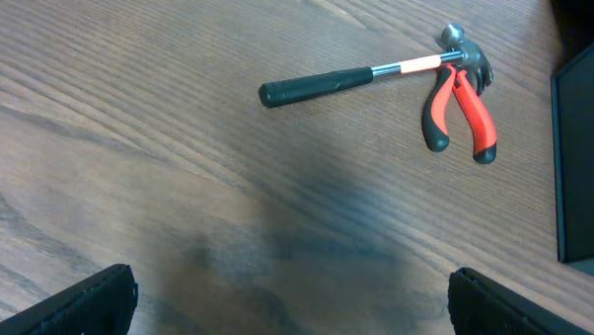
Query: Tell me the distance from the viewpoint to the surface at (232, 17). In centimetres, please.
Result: 25.2 centimetres.
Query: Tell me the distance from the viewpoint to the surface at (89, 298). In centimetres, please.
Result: 7.4 centimetres.
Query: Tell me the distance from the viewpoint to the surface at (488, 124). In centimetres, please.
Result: 23.4 centimetres.
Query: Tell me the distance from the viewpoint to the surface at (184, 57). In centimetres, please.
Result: 22.6 centimetres.
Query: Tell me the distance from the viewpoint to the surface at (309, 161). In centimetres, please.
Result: 20.6 centimetres.
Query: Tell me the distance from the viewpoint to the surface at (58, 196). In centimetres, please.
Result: 17.0 centimetres.
